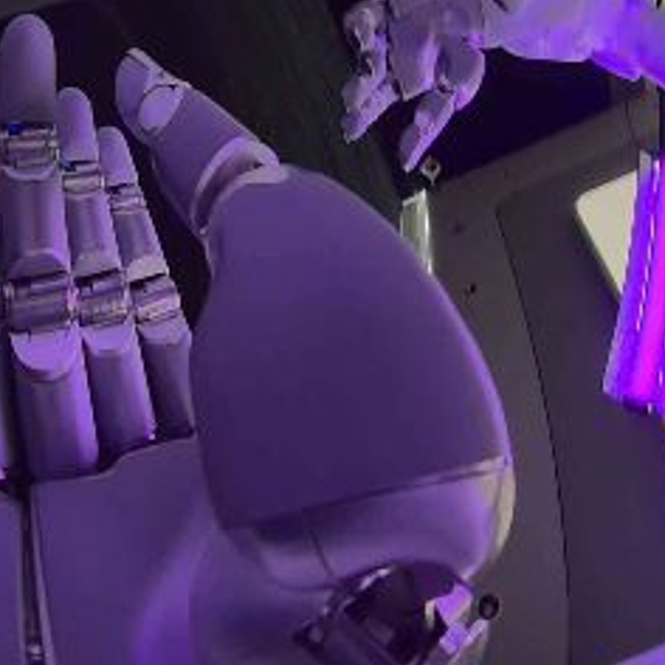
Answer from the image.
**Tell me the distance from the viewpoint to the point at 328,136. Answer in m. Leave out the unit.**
1.81

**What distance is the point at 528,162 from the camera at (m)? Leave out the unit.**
2.59

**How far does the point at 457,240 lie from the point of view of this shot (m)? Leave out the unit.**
2.45

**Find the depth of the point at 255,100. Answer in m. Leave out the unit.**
1.18

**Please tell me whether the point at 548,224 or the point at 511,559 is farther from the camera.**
point at 548,224

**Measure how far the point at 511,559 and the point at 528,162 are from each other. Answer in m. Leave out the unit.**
2.17

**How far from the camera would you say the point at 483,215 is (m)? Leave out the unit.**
2.48

